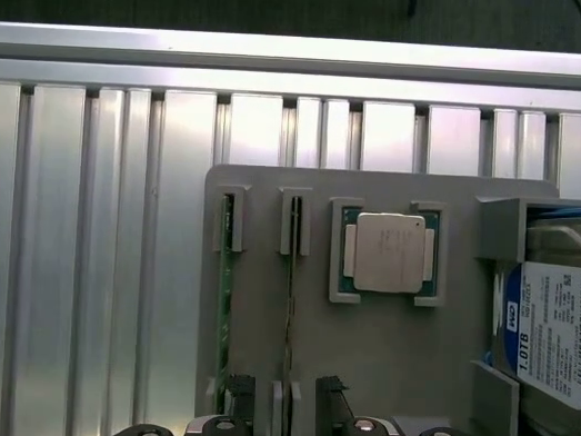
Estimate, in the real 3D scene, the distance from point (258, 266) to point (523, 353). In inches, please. The Euclidean distance from point (258, 266) to point (523, 353) measures 5.6 inches.
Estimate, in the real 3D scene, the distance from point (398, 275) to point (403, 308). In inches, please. The Euclidean distance from point (398, 275) to point (403, 308) measures 1.0 inches.
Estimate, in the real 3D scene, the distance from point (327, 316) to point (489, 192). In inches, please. The Euclidean distance from point (327, 316) to point (489, 192) measures 4.7 inches.
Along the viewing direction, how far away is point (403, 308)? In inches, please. In this image, the depth of point (403, 308) is roughly 10.1 inches.
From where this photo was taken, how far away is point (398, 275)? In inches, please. The distance from the camera to point (398, 275) is 9.6 inches.
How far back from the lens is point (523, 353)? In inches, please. From the lens, point (523, 353) is about 8.7 inches away.
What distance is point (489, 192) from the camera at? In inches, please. The camera sees point (489, 192) at a depth of 10.4 inches.
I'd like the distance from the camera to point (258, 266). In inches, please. In camera coordinates, point (258, 266) has a depth of 9.9 inches.
